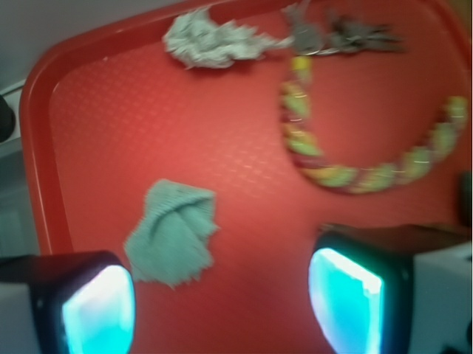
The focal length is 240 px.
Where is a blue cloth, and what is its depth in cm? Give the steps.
Position in the image: (174, 233)
Opposite edges: (162, 282), (183, 184)
Size in pixels = √((183 - 162)² + (282 - 184)²) = 100 px
Physical size ≈ 6.4 cm
Depth = focal length × physical size / size in pixels = 240 × 6.4 / 100 = 15.4 cm
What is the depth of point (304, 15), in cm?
18.8
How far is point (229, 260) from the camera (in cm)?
17.3
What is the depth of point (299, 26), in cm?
18.5
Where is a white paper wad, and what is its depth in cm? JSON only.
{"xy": [211, 41], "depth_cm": 16.2}
